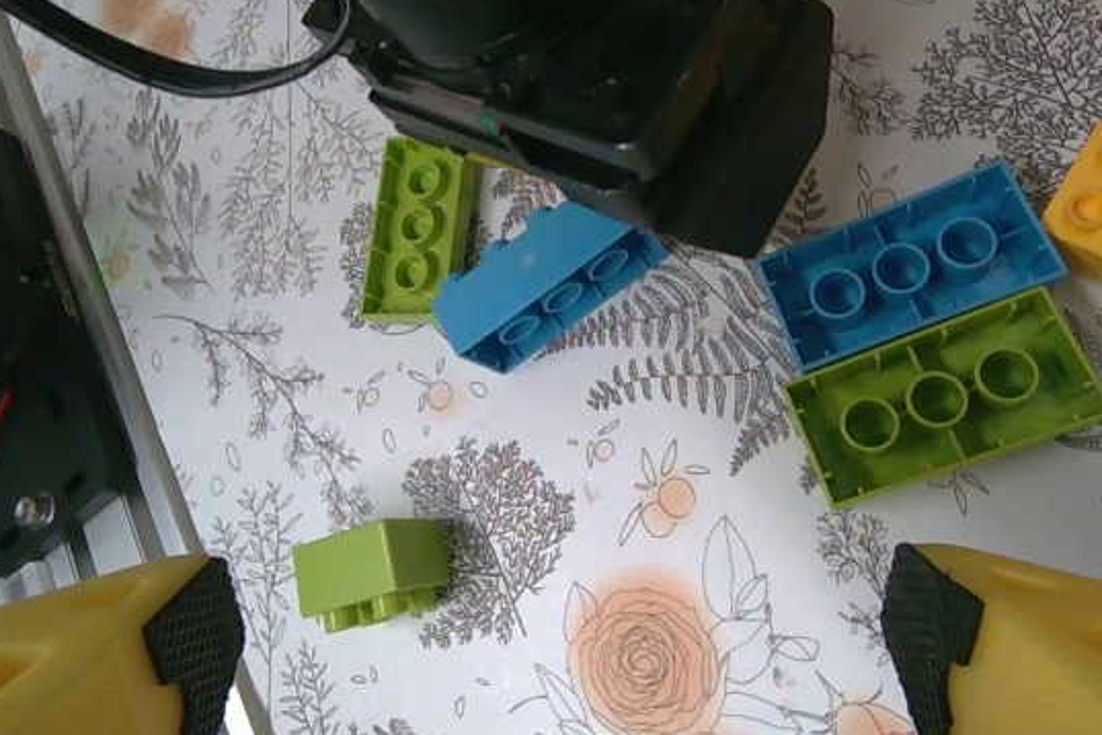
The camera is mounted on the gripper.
The longest side of the small green brick @ (384, 569) is approximately 4 cm.
The longest side of the blue brick @ (963, 243) is approximately 6 cm.
Edge to edge, the blue brick @ (963, 243) spans 3 cm.
